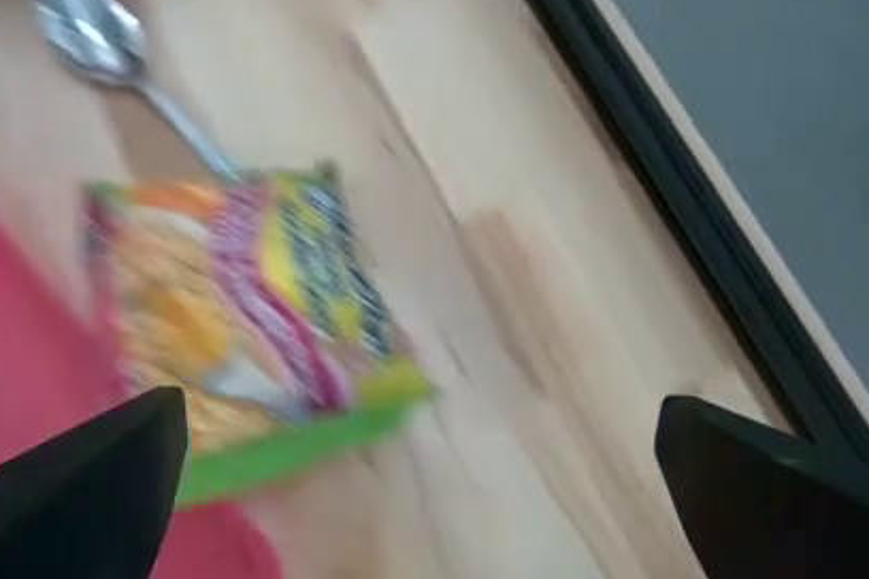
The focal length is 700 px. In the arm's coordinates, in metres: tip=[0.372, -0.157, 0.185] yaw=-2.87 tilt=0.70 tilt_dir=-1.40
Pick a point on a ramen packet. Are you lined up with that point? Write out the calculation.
Ramen packet: pixel (246, 320)
Where the gripper would land if it went straight down: (348, 501)
Offset right in the image ≈ -0.040 m
Offset up in the image ≈ 0.056 m
Image right, in the arm's axes = (cos(yaw), sin(yaw)) = (cos(-2.87), sin(-2.87)) = (-0.963, -0.268)
Image up, in the arm's axes = (-sin(yaw), cos(yaw)) = (0.268, -0.963)
Move = offset right × image right + offset up × image up = -0.040 × (-0.963, -0.268) + 0.056 × (0.268, -0.963) = (0.054, -0.043) m
Target = tip + move = (0.372, -0.157) + (0.054, -0.043) = (0.426, -0.200) m
Length of the move = √(0.054² + (-0.043)²) = 0.069 m
Lined up (within 0.02 m)? 0.069 ≥ 0.02, so no
